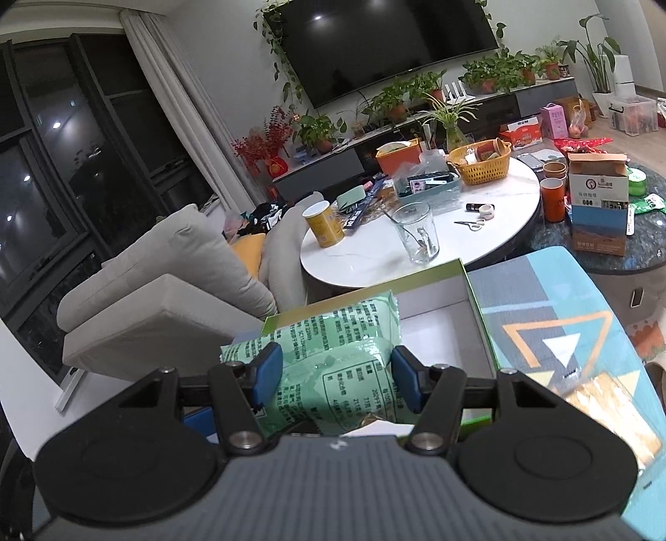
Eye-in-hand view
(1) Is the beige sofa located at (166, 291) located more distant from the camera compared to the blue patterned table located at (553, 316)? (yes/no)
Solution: Yes.
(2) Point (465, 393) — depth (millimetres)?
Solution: About 85 millimetres.
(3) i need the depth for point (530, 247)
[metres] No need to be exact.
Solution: About 0.64 metres.
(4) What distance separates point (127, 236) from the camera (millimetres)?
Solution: About 1475 millimetres.
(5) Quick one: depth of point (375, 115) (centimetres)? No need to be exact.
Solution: About 209 centimetres.
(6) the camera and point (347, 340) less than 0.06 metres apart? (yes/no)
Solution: No.
